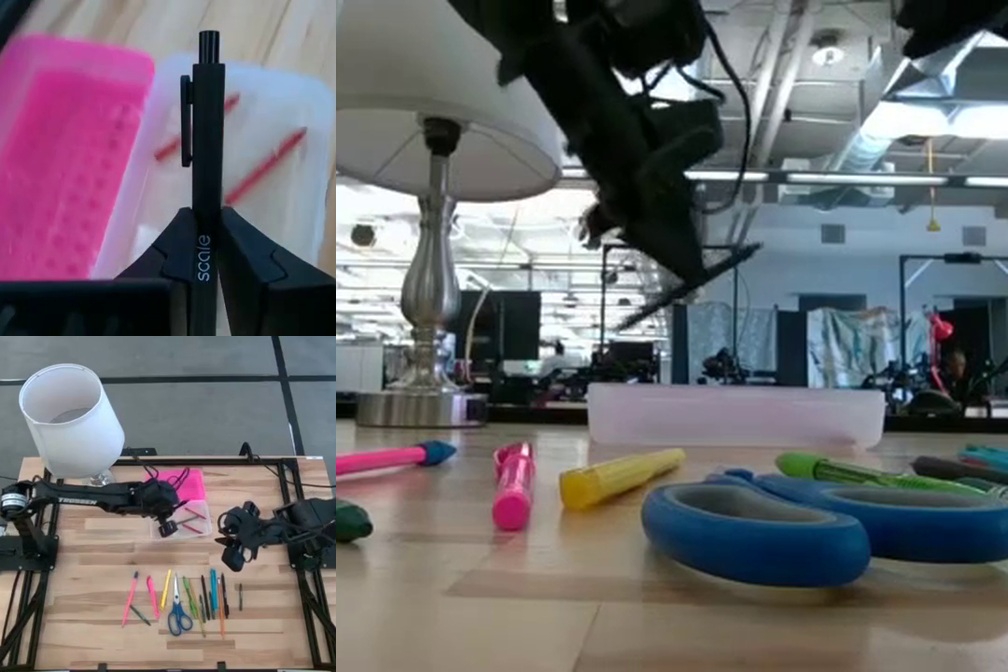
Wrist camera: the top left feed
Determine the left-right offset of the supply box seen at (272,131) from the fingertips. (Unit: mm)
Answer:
right 64 millimeters
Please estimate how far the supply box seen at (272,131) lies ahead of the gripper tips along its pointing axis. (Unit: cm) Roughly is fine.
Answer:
approx. 15 centimeters
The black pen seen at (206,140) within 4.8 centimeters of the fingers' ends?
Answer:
yes
